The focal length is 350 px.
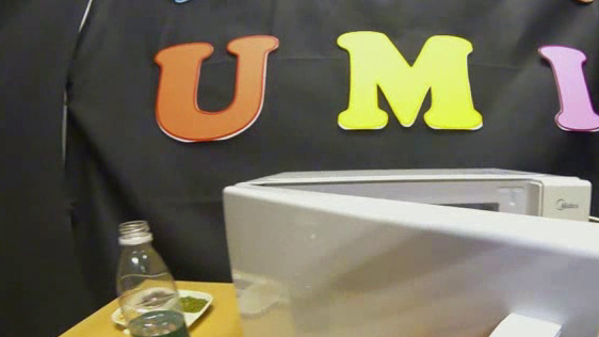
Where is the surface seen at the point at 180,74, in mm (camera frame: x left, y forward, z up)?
(313, 814, 279)

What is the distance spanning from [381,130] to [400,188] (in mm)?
479

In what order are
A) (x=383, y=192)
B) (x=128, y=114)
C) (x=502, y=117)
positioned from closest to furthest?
(x=383, y=192) → (x=502, y=117) → (x=128, y=114)

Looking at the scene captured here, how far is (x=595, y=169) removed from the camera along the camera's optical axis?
68.4 cm

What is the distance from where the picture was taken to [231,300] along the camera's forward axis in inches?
22.89

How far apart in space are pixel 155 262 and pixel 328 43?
0.709 metres

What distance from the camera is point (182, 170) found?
0.798m

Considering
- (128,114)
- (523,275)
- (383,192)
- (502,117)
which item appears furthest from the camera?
(128,114)

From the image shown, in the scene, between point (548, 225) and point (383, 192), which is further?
point (383, 192)

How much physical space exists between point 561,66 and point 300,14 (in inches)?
28.65

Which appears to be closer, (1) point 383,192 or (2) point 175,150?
(1) point 383,192

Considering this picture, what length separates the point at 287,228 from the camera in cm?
22.9

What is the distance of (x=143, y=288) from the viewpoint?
0.273 meters

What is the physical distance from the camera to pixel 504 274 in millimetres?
106

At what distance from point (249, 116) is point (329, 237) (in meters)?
0.649

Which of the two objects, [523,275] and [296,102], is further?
[296,102]

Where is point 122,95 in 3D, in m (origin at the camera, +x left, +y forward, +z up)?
(0.489, 0.820, 0.237)

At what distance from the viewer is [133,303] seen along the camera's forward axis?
0.268m

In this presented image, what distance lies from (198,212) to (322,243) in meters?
0.652

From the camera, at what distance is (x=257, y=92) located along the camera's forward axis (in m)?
0.799

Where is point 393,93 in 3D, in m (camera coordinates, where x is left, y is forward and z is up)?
(-0.217, 0.781, 0.210)

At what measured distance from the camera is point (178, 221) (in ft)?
2.605

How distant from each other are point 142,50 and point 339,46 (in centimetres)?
53.7
